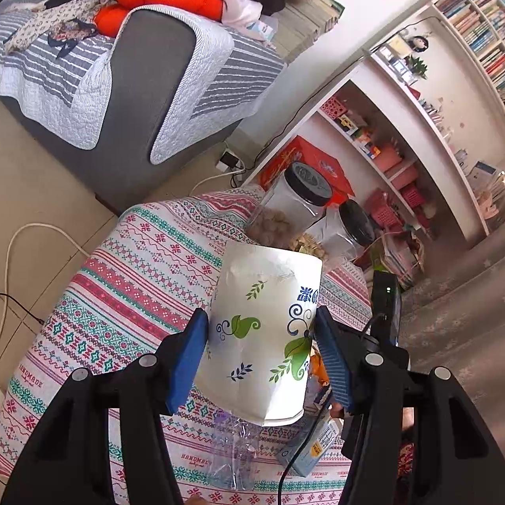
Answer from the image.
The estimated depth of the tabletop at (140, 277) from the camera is 0.29 m.
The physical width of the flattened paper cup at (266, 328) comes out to 0.05 m.
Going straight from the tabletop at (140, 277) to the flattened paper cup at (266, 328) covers 0.25 m.
